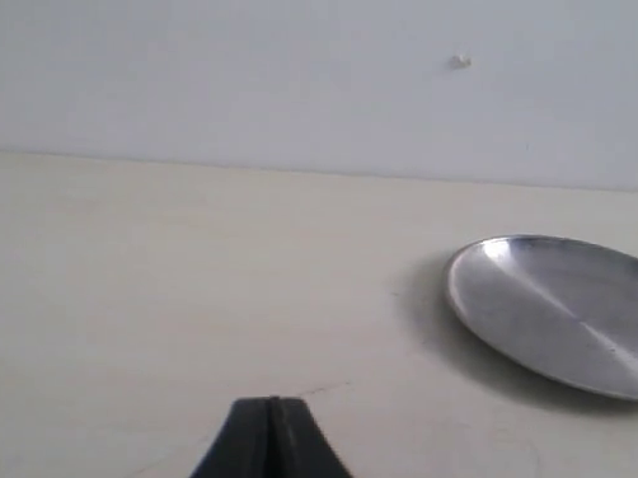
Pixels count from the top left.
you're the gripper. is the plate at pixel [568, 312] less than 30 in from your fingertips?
yes

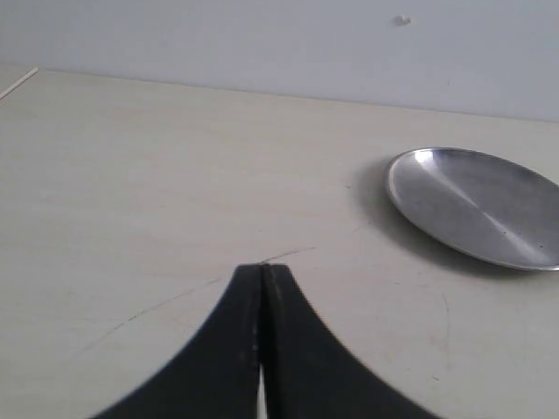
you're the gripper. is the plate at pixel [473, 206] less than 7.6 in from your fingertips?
no

